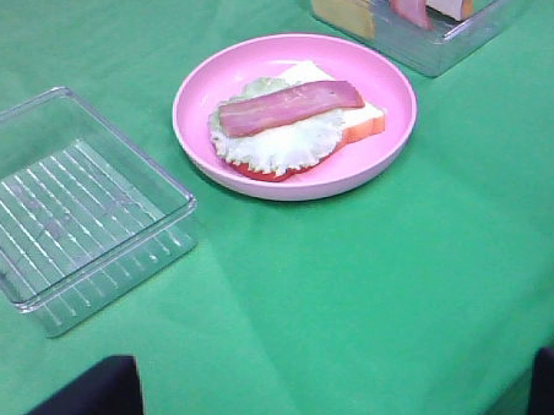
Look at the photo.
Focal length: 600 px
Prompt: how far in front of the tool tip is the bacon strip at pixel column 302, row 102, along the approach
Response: I'd say 42.8 cm.

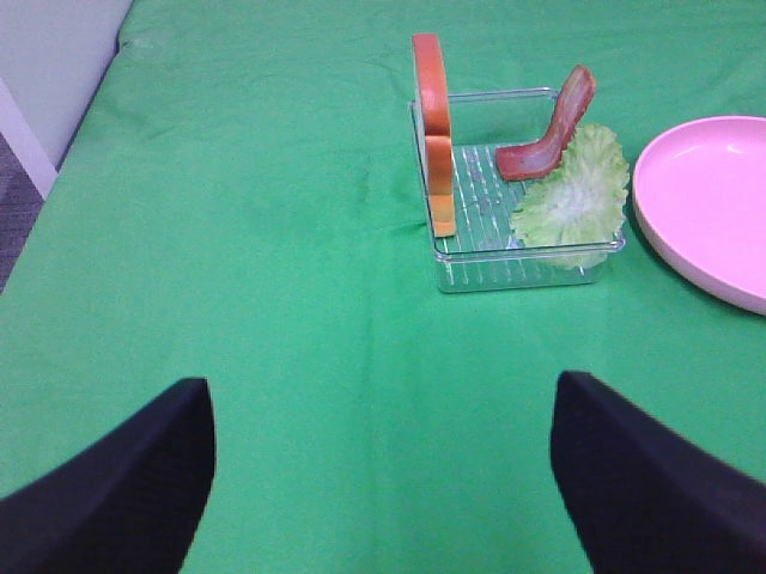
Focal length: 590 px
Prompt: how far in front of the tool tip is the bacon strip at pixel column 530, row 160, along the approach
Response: I'd say 42.6 cm.

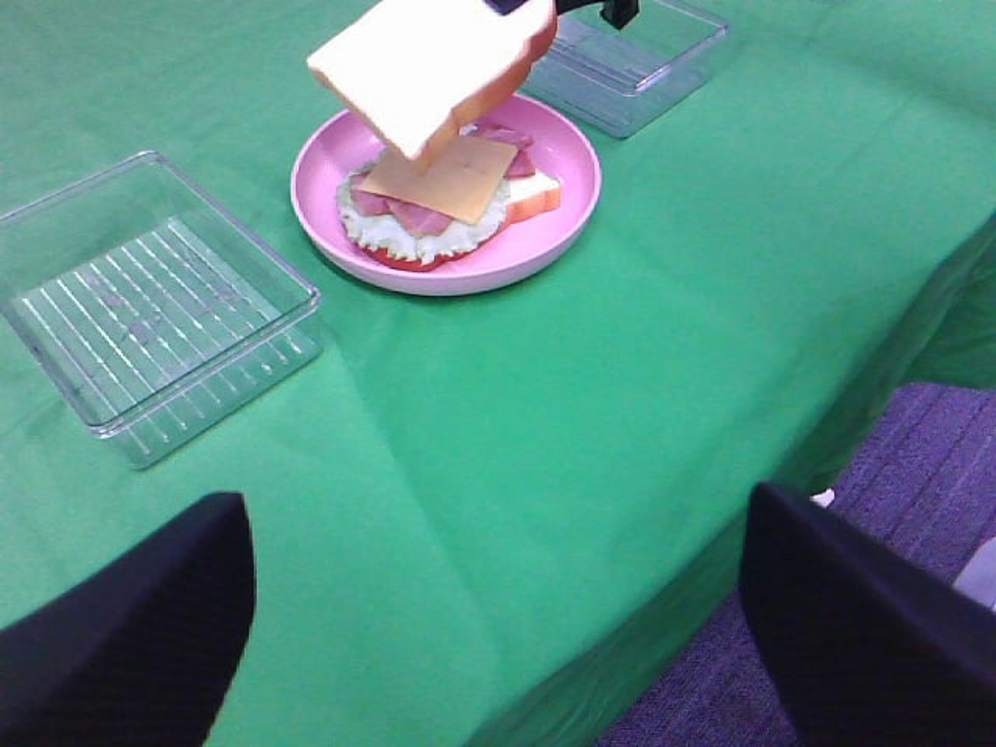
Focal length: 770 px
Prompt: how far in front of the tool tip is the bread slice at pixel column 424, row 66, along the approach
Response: I'd say 35.9 cm.

